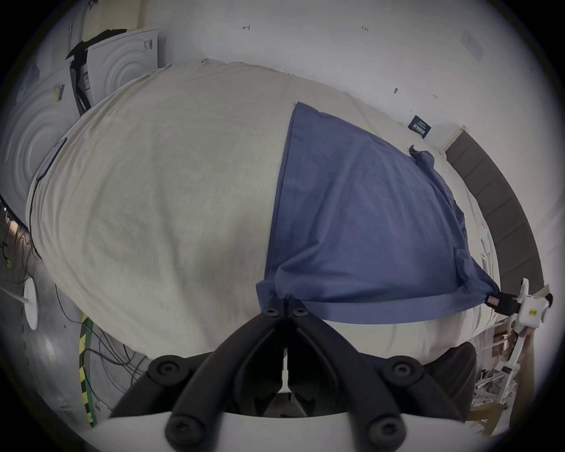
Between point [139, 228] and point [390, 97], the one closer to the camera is point [139, 228].
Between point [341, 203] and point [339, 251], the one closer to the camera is point [339, 251].
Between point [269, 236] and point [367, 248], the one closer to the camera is point [269, 236].
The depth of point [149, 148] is 0.21 m.
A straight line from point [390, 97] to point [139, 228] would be 1.30 m long.
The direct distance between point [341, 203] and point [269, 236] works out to 0.12 m.
